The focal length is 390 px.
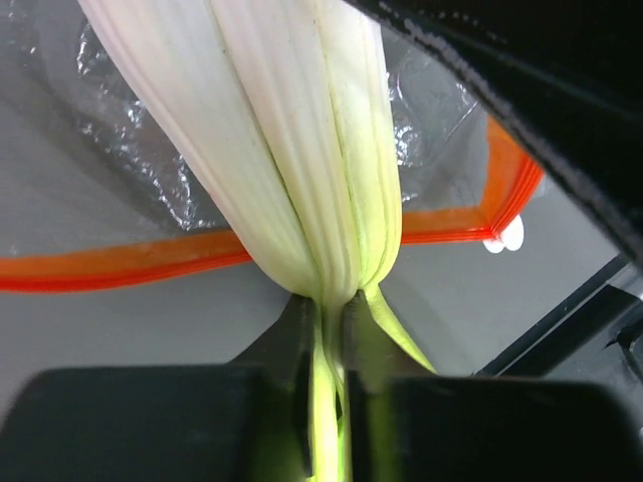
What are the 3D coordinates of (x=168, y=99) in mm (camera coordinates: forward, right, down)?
(96, -39, -35)

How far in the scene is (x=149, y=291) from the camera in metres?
0.138

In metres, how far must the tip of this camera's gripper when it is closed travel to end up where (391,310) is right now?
0.038

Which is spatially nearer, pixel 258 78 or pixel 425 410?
pixel 425 410

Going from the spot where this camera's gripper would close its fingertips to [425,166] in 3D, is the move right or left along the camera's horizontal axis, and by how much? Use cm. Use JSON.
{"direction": "right", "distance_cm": 3.7}

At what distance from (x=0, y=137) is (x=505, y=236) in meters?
0.185

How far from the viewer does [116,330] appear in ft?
0.460

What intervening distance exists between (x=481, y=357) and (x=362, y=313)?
130mm

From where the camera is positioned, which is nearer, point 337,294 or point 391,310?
point 337,294

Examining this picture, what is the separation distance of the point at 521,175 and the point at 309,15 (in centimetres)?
10.9

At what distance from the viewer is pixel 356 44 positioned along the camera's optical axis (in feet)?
0.321

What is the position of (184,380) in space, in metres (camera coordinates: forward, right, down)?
(0.034, -0.012, 0.012)

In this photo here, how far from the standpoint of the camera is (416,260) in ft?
0.549

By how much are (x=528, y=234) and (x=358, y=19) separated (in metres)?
0.130

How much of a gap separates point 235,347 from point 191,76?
0.105m

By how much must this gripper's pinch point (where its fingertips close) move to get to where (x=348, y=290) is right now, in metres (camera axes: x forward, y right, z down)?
(-0.028, 0.006, -0.004)

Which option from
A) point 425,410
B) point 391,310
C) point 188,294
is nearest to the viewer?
point 425,410

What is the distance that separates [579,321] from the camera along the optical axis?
0.737 feet

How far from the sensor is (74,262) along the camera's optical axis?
4.95 inches

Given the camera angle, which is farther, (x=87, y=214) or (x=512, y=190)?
(x=512, y=190)

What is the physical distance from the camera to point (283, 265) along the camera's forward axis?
0.118 m

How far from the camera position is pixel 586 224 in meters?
0.188

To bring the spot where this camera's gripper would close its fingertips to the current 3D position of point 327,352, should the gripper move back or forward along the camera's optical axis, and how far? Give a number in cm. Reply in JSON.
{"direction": "back", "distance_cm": 2.3}

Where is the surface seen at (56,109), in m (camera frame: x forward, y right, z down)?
(0.107, -0.075, -0.036)

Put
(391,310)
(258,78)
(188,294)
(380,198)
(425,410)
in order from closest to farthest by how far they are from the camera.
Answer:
(425,410) < (258,78) < (380,198) < (188,294) < (391,310)

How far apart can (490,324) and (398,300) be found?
0.060m

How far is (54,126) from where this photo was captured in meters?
0.109
